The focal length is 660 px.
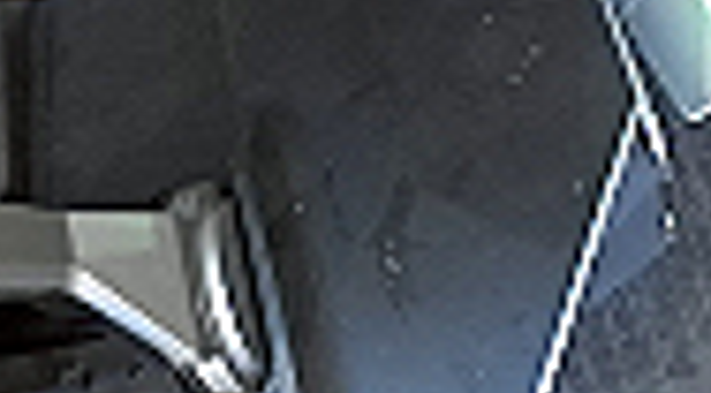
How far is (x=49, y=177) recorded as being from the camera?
19.11 inches

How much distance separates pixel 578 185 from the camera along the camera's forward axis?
394 mm

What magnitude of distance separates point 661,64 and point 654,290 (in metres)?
0.204

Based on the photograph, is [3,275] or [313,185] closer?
[3,275]

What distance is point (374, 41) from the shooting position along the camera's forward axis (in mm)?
436

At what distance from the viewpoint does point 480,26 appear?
0.425 m

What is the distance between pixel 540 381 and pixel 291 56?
0.250m

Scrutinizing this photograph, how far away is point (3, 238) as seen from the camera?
0.211 meters

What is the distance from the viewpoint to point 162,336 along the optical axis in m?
0.292

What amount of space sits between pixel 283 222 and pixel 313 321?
2.55 inches

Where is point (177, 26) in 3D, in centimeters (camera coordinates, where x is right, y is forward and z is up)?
(-14.0, 50.8, 13.5)

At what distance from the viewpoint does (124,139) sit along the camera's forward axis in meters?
0.483

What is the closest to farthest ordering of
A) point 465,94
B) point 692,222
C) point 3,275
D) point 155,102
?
point 3,275 → point 465,94 → point 155,102 → point 692,222

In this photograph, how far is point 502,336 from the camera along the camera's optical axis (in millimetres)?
381

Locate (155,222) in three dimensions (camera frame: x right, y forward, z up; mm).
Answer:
(-96, 307, -13)

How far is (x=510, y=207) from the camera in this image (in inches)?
15.64

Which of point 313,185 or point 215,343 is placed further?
point 313,185

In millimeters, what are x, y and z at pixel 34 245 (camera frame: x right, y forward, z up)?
(-118, 227, -18)

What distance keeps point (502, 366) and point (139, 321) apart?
0.203m

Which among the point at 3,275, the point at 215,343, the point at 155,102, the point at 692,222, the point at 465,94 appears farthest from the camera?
the point at 692,222

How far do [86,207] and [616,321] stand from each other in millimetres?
486

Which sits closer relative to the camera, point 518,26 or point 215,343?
point 215,343

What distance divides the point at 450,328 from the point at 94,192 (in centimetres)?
27.3
